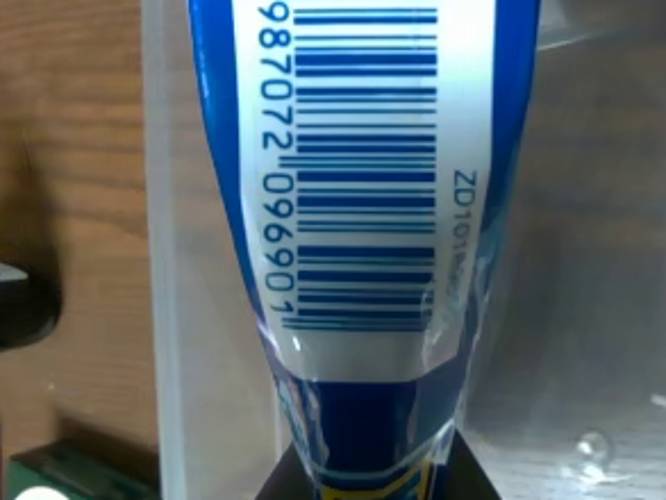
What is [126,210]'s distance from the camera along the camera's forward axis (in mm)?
298

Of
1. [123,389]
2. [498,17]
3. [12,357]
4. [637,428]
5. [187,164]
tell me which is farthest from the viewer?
[12,357]

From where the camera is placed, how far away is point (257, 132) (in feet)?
0.222

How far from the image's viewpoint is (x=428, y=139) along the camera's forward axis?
0.215 feet

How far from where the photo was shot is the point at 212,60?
6.6 cm

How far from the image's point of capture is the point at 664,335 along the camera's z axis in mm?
196

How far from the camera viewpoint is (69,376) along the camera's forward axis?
319mm

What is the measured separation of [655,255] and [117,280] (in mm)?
204

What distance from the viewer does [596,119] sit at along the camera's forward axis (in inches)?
7.96

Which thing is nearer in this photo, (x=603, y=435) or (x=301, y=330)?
(x=301, y=330)

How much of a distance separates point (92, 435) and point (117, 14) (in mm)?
172

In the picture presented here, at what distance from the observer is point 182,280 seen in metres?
0.284

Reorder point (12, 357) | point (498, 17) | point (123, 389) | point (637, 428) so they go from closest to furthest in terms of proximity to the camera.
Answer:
1. point (498, 17)
2. point (637, 428)
3. point (123, 389)
4. point (12, 357)

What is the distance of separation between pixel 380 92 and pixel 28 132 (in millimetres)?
297

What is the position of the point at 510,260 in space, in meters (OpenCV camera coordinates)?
(0.053, 0.003, 0.217)

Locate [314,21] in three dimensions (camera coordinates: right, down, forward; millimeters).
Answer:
(-2, -20, 64)

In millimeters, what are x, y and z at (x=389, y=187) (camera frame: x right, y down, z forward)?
(5, -6, 67)

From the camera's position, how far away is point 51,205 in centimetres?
32.1

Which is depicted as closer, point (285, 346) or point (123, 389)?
point (285, 346)

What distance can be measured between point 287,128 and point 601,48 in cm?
16.2

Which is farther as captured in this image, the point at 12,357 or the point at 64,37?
the point at 12,357

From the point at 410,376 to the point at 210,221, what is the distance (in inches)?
8.36

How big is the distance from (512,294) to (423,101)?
0.162 metres
